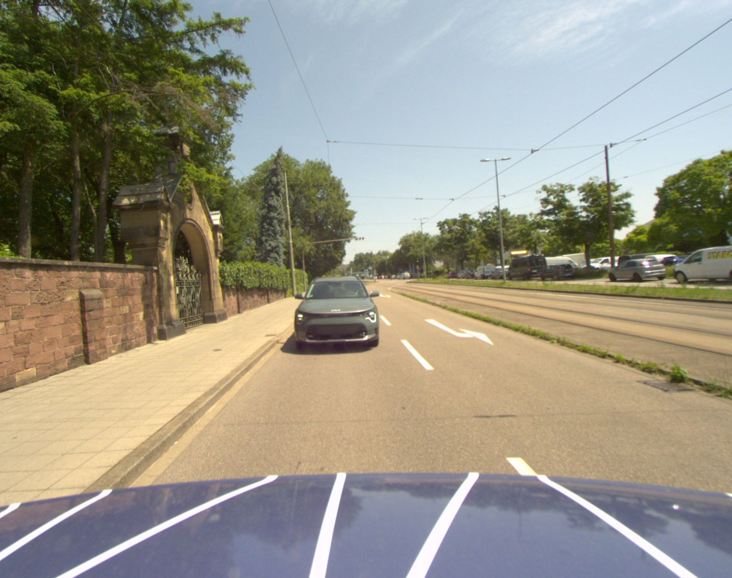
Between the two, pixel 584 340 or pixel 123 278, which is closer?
pixel 123 278

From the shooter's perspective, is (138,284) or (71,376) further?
(138,284)

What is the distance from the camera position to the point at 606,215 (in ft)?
120

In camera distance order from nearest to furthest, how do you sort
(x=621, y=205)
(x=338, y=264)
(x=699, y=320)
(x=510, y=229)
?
1. (x=699, y=320)
2. (x=621, y=205)
3. (x=338, y=264)
4. (x=510, y=229)

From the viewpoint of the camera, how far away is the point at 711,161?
50.6 meters

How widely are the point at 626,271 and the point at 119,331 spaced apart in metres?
30.6

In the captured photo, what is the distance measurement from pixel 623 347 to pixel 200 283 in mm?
12473

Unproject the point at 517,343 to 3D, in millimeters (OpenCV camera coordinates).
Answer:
(3452, 1255, 9336)

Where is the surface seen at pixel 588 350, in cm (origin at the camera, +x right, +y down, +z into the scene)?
(434, 121, 803)

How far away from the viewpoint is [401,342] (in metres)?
9.98

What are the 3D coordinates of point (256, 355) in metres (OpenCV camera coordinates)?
(-2.37, 1.40, 8.18)

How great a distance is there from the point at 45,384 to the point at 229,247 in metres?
10.3

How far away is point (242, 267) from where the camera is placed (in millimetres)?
17306

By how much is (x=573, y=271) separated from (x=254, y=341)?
3391 centimetres

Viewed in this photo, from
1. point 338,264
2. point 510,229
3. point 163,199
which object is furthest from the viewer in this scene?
point 510,229

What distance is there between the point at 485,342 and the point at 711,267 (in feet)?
63.2

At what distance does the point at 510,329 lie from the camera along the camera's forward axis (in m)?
11.1

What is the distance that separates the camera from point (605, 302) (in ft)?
54.5

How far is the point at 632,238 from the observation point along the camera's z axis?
212ft

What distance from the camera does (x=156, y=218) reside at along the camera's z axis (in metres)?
9.64

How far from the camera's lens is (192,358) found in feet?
26.4

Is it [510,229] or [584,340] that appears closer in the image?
[584,340]

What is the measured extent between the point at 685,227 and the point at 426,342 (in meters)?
54.0
